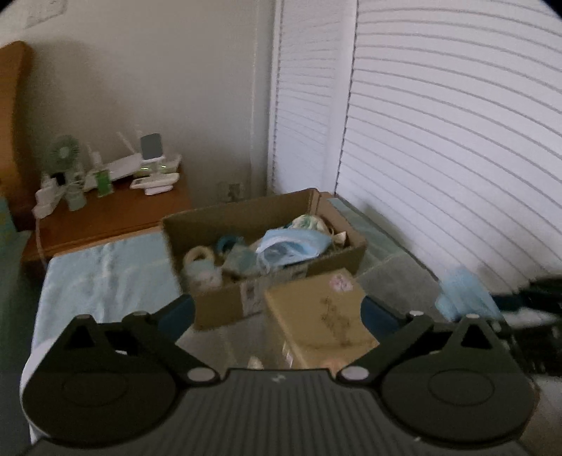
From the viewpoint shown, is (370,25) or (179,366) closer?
(179,366)

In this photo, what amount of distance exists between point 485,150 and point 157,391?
0.376m

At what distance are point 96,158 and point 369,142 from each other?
673mm

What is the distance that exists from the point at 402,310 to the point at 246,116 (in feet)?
2.768

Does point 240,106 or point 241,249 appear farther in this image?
point 240,106

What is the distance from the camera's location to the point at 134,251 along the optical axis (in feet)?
1.192

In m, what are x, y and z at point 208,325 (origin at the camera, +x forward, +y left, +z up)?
(0.263, 0.074, -0.097)

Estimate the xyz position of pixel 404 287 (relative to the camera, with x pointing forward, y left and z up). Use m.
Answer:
(0.320, -0.172, -0.070)

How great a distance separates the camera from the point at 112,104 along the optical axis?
0.649 meters

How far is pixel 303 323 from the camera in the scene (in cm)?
21.3

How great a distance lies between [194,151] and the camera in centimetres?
87.9

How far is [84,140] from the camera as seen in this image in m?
0.659

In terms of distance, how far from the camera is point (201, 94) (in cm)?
77.2

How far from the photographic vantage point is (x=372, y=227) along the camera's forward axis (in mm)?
443

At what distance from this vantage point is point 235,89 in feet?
2.660

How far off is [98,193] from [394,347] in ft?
2.650

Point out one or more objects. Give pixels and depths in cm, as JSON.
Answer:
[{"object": "open cardboard box", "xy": [222, 305], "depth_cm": 25.1}, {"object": "wooden nightstand", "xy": [116, 218], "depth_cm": 53.7}, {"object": "blue face mask", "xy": [292, 244], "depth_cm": 30.0}, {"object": "closed tan package", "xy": [320, 312], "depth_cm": 22.2}, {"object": "white slatted shutter", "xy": [457, 140], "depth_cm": 27.6}]

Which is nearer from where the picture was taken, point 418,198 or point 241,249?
point 241,249
